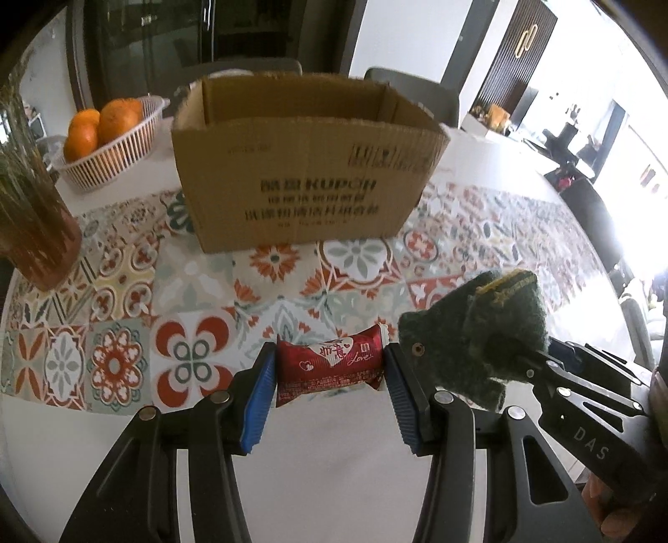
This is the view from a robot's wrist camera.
[request] whether the white tablecloth @ (201, 288) is farther from the viewer than the small red snack packet @ (330, 364)
[A] No
[B] Yes
[reply] [B] Yes
[request] distance camera the point at (317, 450)
[A] 113 millimetres
[B] 183 millimetres
[C] 69 millimetres
[reply] [B] 183 millimetres
[request] how far is it the point at (267, 212) to the open cardboard box @ (301, 167)
[A] 57 millimetres
[B] 34 millimetres
[reply] [A] 57 millimetres
